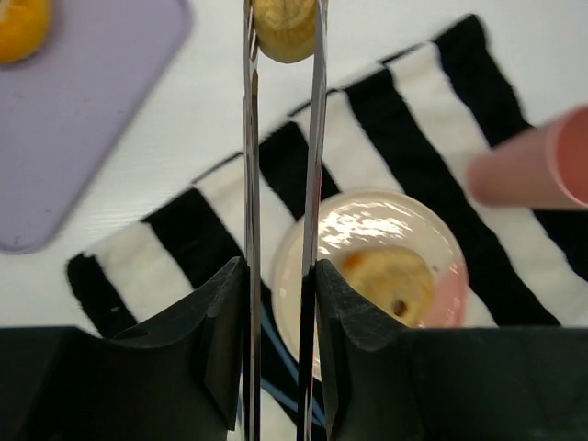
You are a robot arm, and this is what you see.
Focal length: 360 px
> Depth reading at the lavender cutting board near (92, 110)? Reply in plain English.
The range from the camera to the lavender cutting board near (92, 110) is 13.7 in.
> When you look at this photo, can you tell me which of the two, the spot at (29, 151) or the tan bread roll near (285, 28), is positioned farther away from the camera that took it? Reply in plain English.
In this photo, of the spot at (29, 151) and the tan bread roll near (285, 28), the more distant one is the spot at (29, 151).
> Camera-to-spot at (504, 204) range? Reply in plain English.
The spot at (504, 204) lies at roughly 14.4 in from the camera.
> how far between the spot at (29, 151) and the spot at (371, 130)
Reply in plain English.
The spot at (29, 151) and the spot at (371, 130) sit about 13.4 in from each other.
> How far apart, point to point, are the tan bread roll near (285, 28) and the spot at (272, 341)? Reply in plain English.
Measured in 3D, the distance from the tan bread roll near (285, 28) to the spot at (272, 341) is 11.3 in.
> Please report the distance between the lens and the spot at (188, 319). Reply in plain English.
The camera sees the spot at (188, 319) at a depth of 3.3 in.
> Looking at this photo, what's the depth of the spot at (371, 130)? Reply in plain English.
The image puts the spot at (371, 130) at a depth of 15.3 in.
> How far into the scene is the spot at (511, 75), counting from the camera? Reply in plain English.
The distance from the camera to the spot at (511, 75) is 16.8 in.
